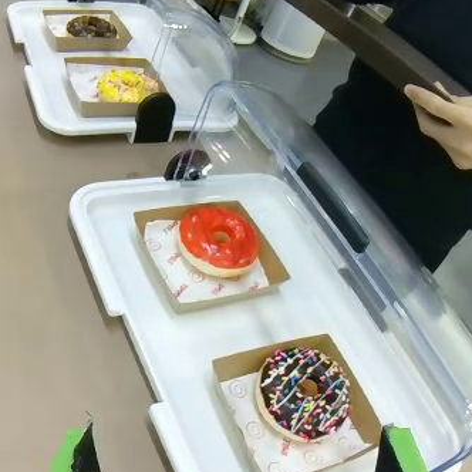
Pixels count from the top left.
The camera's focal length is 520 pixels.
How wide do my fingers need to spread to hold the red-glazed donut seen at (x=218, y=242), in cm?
Around 8.9 cm across.
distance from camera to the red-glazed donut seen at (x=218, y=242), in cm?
Looks like 56.6 cm.
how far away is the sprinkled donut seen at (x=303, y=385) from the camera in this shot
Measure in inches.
It's 18.7 in away.
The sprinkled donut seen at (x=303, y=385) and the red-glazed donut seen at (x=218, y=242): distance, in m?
About 0.189 m apart.
